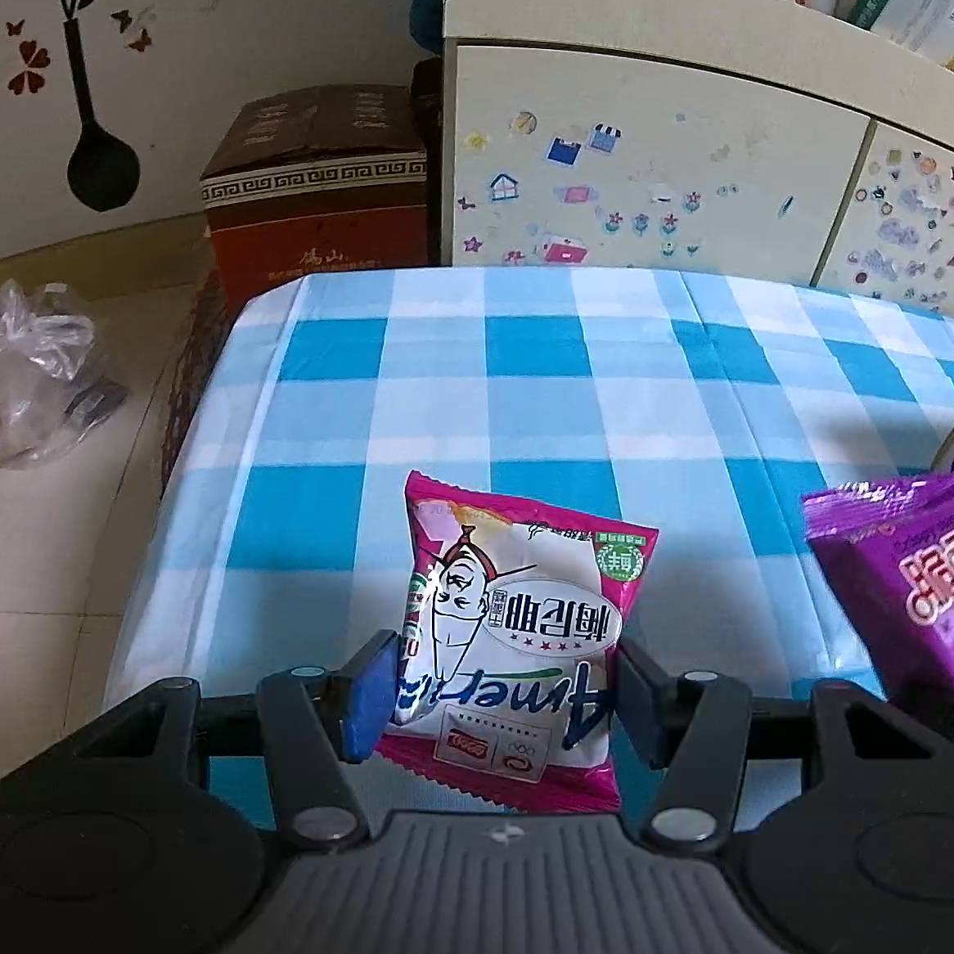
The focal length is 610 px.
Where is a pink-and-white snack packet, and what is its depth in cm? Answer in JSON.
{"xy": [521, 591], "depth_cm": 14.7}
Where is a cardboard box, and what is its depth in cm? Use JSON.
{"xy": [312, 182], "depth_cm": 45.8}
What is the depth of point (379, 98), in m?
0.552
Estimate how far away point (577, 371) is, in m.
0.306
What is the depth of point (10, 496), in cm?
55.8
